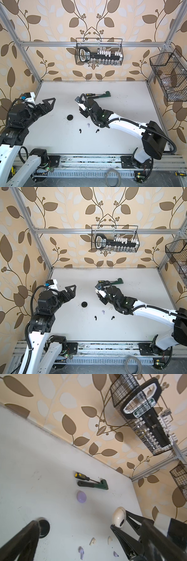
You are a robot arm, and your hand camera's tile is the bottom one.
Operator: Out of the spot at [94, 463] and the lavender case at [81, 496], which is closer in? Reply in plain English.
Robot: In the depth comparison of the spot at [94, 463] and the lavender case at [81, 496], the closer one is the lavender case at [81, 496].
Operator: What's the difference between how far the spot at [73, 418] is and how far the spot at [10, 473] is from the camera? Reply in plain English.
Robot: The offset in depth of the spot at [73, 418] relative to the spot at [10, 473] is 20.6 cm.
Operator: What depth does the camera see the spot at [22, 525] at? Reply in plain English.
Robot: In camera coordinates, the spot at [22, 525] has a depth of 30.5 cm.
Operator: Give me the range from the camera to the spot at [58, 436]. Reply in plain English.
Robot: As far as I can tell, the spot at [58, 436] is 59.9 cm from the camera.
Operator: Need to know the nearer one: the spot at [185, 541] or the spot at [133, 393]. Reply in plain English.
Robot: For the spot at [185, 541] versus the spot at [133, 393], closer to the camera is the spot at [185, 541].
